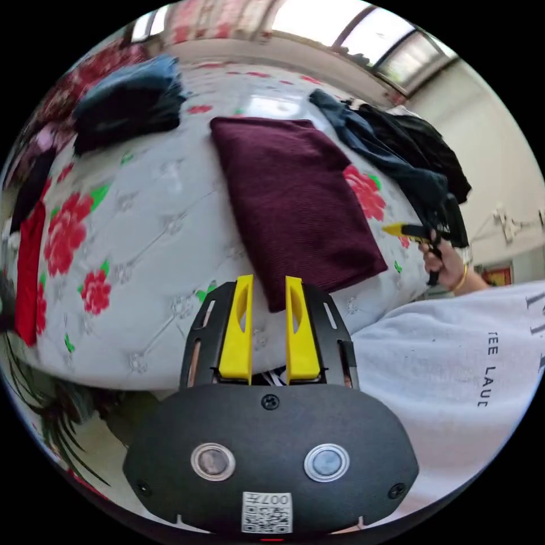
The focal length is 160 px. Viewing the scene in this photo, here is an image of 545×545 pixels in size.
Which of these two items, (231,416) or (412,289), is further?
(412,289)

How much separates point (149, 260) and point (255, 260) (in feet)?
0.433

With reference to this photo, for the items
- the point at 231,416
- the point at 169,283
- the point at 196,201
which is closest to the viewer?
the point at 231,416

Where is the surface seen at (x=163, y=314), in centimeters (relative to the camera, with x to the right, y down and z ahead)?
(-12.5, 4.7, 15.5)

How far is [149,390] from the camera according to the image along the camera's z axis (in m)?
0.127

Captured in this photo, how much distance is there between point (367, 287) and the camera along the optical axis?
247 mm

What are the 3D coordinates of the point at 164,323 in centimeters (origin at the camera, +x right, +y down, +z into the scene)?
(-12.3, 5.7, 15.3)

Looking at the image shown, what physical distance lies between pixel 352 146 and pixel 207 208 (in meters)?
0.459

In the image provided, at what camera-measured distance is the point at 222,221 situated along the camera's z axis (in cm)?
20.2

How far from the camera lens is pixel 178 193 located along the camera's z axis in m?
0.187

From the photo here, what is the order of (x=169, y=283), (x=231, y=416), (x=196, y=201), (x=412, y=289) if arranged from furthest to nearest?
(x=412, y=289)
(x=196, y=201)
(x=169, y=283)
(x=231, y=416)

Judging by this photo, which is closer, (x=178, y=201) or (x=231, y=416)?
(x=231, y=416)

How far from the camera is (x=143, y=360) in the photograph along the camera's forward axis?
0.439ft

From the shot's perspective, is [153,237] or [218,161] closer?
[153,237]

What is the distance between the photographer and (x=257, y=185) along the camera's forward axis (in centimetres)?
19.9

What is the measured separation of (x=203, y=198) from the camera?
0.197 metres

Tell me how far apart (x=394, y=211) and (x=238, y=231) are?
16.36 inches

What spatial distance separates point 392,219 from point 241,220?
37.6cm

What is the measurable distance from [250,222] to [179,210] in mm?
100

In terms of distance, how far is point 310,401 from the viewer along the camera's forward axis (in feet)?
0.145

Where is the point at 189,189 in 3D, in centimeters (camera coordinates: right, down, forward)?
(-11.7, -11.8, 19.3)

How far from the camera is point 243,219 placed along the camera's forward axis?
0.628 feet

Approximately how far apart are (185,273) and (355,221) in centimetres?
25.9
